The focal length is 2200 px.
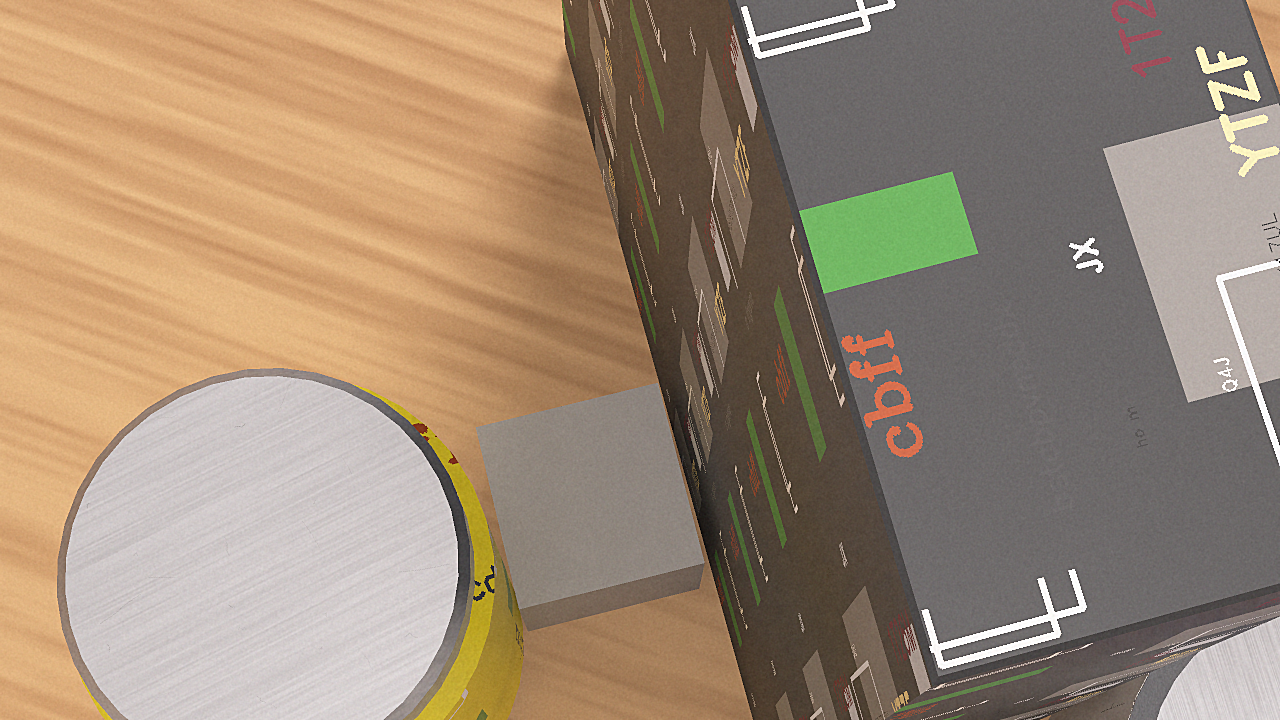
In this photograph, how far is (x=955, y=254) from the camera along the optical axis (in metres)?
0.252

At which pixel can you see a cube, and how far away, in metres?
(591, 507), 0.488 metres

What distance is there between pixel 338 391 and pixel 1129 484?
0.186 meters

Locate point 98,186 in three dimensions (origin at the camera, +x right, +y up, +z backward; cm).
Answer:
(-13.5, 4.3, -54.9)

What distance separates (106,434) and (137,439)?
14.5 centimetres

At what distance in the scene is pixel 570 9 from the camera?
50.8 cm

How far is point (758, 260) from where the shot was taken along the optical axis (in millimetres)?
294

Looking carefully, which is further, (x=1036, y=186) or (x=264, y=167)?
(x=264, y=167)

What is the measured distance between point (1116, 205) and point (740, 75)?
47 millimetres

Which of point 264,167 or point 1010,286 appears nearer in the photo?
point 1010,286

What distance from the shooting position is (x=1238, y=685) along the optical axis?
16.20 inches

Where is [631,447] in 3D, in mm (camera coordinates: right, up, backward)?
(-2, -20, -491)

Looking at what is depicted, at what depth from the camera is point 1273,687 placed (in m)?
0.411

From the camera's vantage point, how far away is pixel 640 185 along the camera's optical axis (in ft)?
1.459

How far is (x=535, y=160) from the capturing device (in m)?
0.551

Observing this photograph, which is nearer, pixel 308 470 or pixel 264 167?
pixel 308 470

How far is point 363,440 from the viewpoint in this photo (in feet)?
1.295
